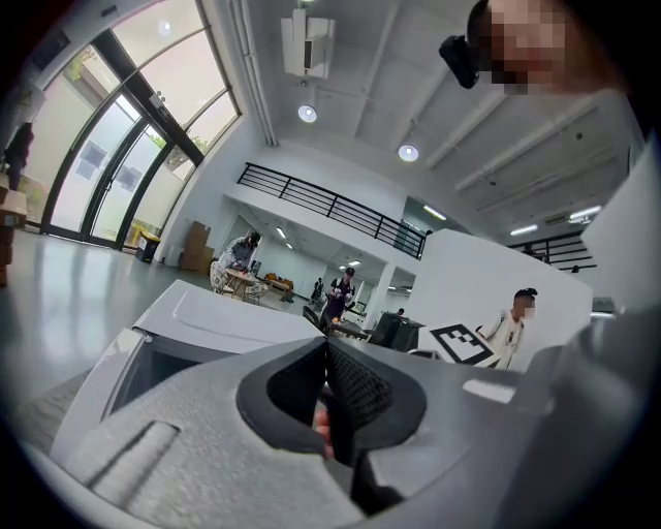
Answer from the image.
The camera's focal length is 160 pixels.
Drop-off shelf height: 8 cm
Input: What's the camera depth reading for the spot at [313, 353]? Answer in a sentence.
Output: Seen from the camera, the spot at [313, 353] lies at a depth of 0.09 m.
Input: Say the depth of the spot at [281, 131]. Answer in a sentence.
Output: In camera coordinates, the spot at [281, 131] has a depth of 3.89 m.
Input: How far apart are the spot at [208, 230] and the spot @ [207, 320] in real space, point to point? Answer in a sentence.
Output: The spot at [208, 230] and the spot @ [207, 320] are 4.20 m apart.
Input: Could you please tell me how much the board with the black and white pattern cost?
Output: Sorry, the photo can't show its price.
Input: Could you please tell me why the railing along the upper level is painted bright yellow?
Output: The railing along the upper level is actually black, not bright yellow.
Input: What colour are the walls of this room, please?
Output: The walls are white.
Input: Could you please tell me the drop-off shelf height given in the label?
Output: The drop-off shelf height is given as 8 cm.
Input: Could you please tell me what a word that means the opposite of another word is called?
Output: A word with the opposite meaning is called an antonym.
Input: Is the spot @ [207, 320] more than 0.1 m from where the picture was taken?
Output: Yes
